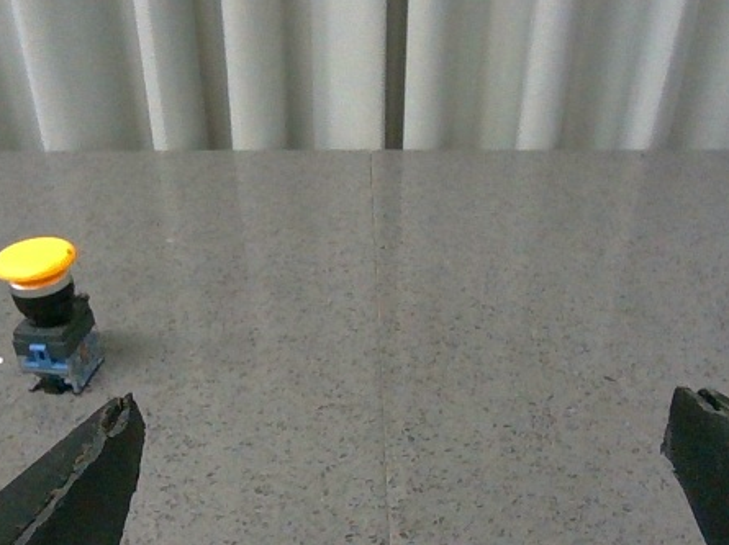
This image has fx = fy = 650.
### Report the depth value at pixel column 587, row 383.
35.5 cm

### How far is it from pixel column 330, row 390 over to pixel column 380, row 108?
39.0 cm

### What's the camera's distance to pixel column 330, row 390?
34.6 cm

